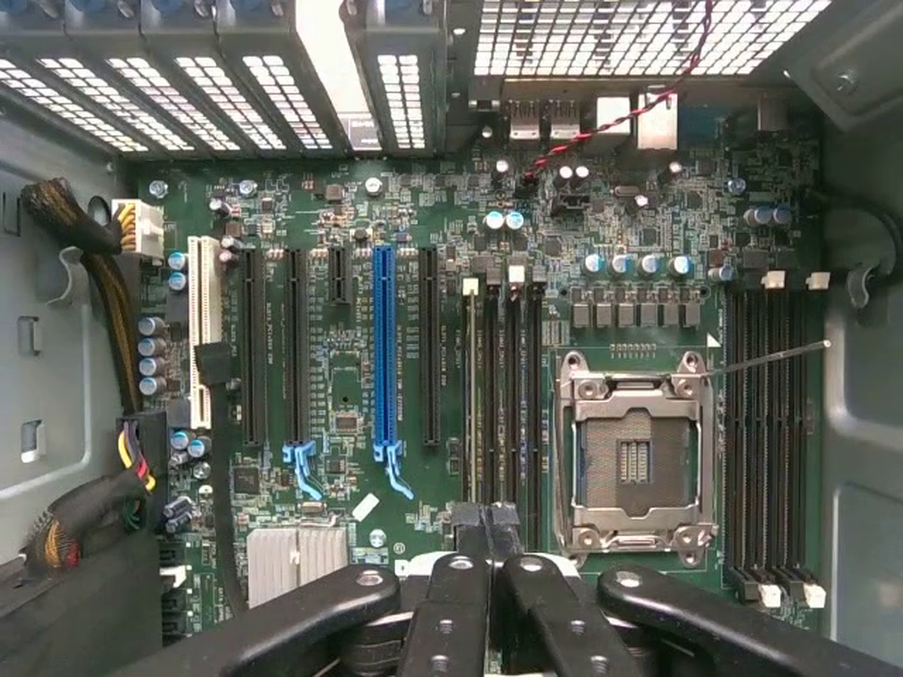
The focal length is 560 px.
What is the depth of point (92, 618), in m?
0.193
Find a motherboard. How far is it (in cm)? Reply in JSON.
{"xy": [453, 330], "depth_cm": 26.1}
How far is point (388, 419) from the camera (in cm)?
25.4
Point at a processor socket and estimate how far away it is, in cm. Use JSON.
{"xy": [635, 473], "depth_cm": 26.0}
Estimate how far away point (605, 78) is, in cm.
22.4
